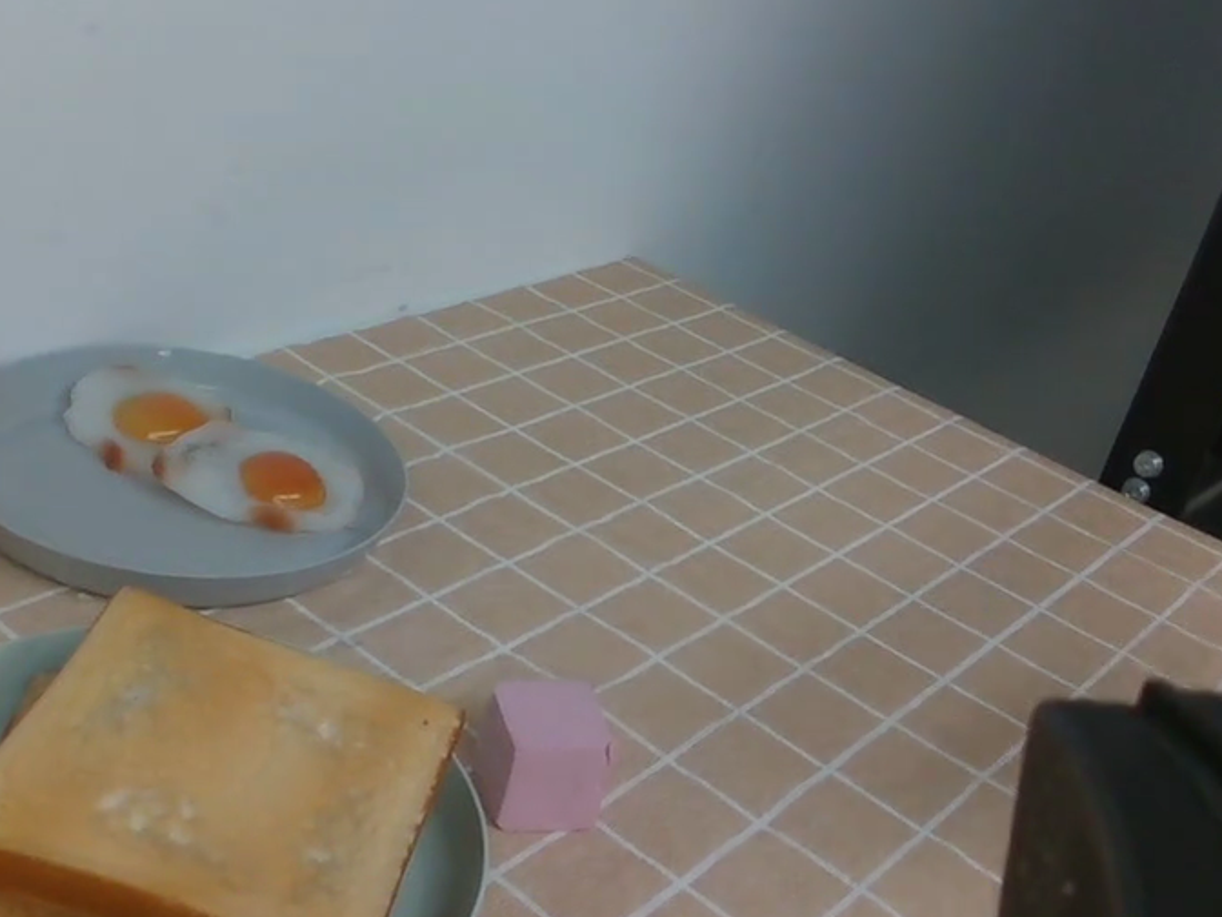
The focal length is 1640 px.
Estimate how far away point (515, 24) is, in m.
0.86
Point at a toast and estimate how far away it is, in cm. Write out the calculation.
Location: (199, 801)
Edges: (20, 725), (407, 865)
Apparent size = sqrt((407 - 20)**2 + (865 - 725)**2) = 412 px
Actual size ~ 11.3 cm
Depth = focal length * actual size / apparent size = 1640 * 11.3 / 412 = 45.0 cm
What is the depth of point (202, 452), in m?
0.68
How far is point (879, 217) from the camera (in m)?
1.33
